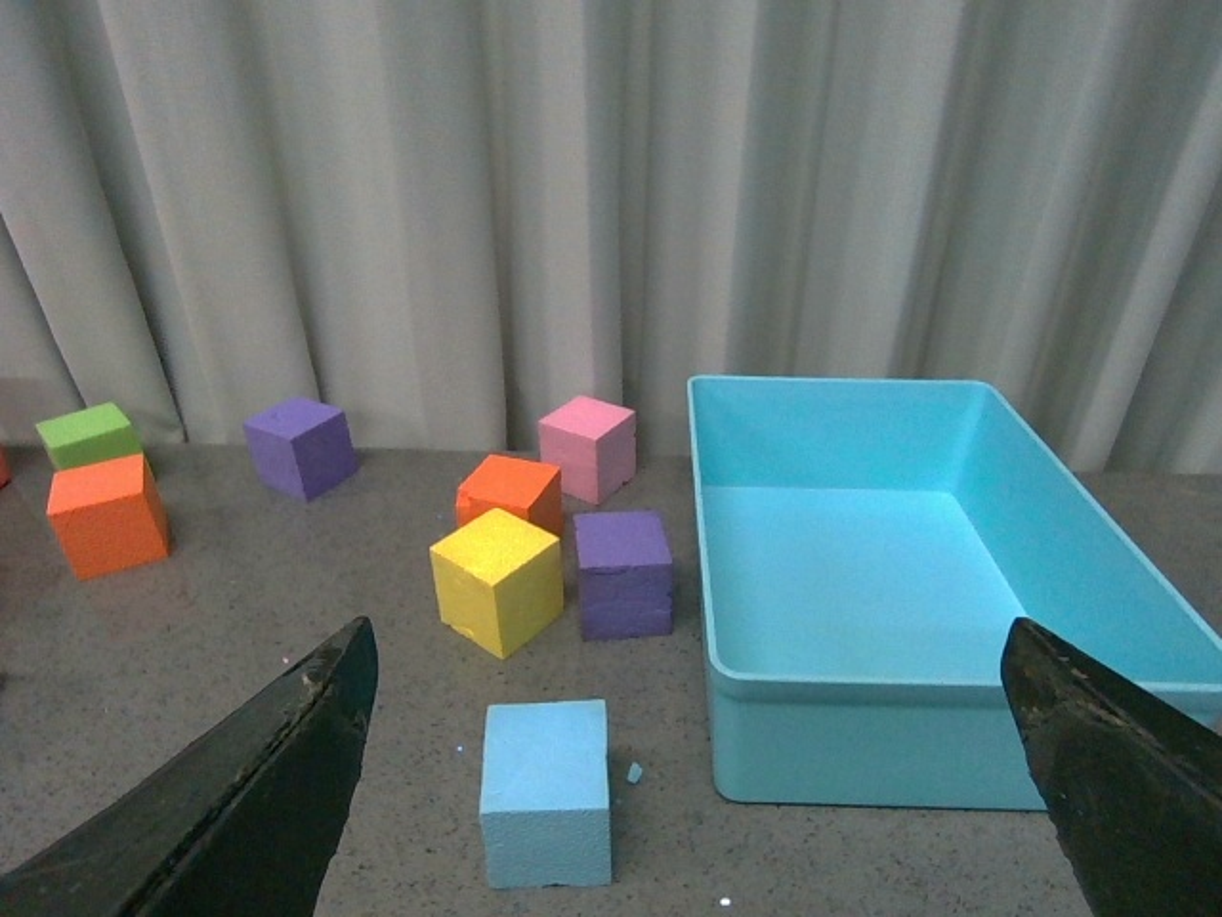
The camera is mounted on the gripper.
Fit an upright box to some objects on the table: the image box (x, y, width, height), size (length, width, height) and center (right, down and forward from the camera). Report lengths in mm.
1. light blue cube: [479, 699, 132, 189], [59, 57, 56], [-30, 162, 360] mm

